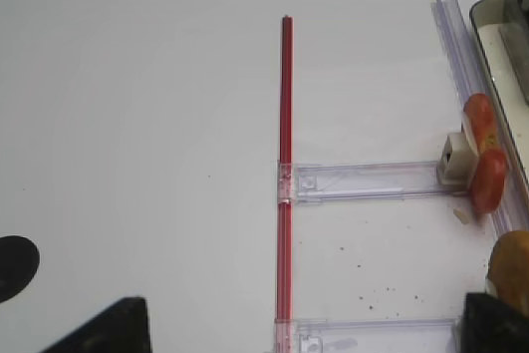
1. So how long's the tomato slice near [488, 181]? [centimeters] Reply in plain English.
I'd put the tomato slice near [488, 181] at 4.7 cm.
